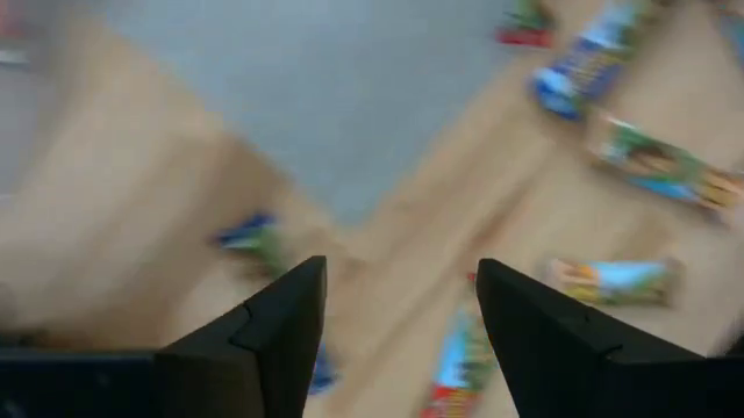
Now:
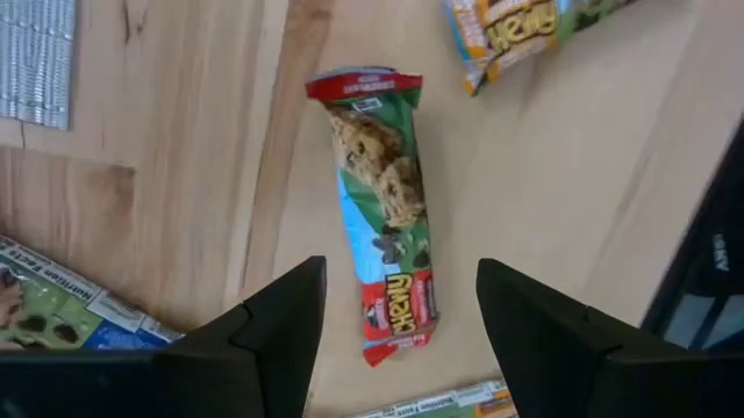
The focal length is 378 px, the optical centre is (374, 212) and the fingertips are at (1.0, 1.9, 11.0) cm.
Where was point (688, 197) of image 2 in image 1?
out of view
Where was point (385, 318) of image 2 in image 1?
[443, 410]
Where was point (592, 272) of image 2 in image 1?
out of view
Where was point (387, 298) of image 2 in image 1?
[447, 399]
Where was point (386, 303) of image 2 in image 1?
[446, 402]
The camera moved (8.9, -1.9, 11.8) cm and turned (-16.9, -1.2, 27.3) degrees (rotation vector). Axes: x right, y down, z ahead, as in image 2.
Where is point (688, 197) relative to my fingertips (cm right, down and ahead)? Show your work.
In image 1: out of view, so can't triangulate
Estimated depth ≈ 19.9 cm
Right of the camera ≈ 16.8 cm
Down from the camera ≈ -0.8 cm
Offset = (right, down, depth) - fingertips = (16.8, -0.8, 19.9) - (1.0, 1.9, 11.0) = (15.8, -2.7, 8.9) cm
Between the fingers? no
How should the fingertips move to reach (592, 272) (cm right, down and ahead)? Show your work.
In image 1: out of view, so can't triangulate
Estimated depth ≈ 19.9 cm
Right of the camera = (x - centre x) * depth / focal length = (592 - 374) * 19.9 / 378 = 11.5 cm
Down from the camera = (y - centre y) * depth / focal length = (272 - 212) * 19.9 / 378 = 3.2 cm
Offset = (right, down, depth) - fingertips = (11.5, 3.2, 19.9) - (1.0, 1.9, 11.0) = (10.5, 1.3, 8.9) cm
Between the fingers? no
